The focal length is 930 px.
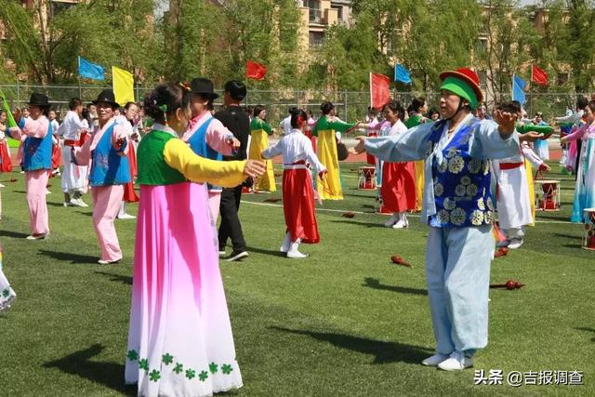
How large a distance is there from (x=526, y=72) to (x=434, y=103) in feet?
45.9

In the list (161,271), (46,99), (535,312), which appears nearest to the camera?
(161,271)

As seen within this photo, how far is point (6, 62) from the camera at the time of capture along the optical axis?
126 feet

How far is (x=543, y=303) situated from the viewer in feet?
28.5

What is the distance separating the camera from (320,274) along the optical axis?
10297 millimetres

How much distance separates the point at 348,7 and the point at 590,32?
71.6 ft

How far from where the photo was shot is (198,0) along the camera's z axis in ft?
174

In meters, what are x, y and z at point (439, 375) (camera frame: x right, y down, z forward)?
(0.97, 1.20, 6.33)

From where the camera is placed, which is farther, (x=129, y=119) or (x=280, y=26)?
(x=280, y=26)

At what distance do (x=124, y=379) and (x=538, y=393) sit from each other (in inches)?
107

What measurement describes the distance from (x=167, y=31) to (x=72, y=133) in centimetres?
3601

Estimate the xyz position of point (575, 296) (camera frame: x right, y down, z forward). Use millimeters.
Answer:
(2714, 952, 9055)

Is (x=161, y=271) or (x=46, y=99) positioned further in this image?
(x=46, y=99)

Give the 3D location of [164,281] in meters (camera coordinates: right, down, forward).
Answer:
(-0.83, 0.52, 5.80)

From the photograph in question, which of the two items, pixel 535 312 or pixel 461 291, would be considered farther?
pixel 535 312

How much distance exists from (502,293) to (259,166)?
4492 mm

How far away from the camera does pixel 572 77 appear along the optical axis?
5847 cm

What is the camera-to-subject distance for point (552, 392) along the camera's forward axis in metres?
5.99

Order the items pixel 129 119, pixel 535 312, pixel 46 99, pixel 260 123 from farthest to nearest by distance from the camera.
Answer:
pixel 260 123 → pixel 129 119 → pixel 46 99 → pixel 535 312

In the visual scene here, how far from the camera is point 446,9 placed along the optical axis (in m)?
55.6

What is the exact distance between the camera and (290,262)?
11125 mm

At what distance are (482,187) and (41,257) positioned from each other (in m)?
6.71

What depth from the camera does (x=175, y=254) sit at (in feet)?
19.1
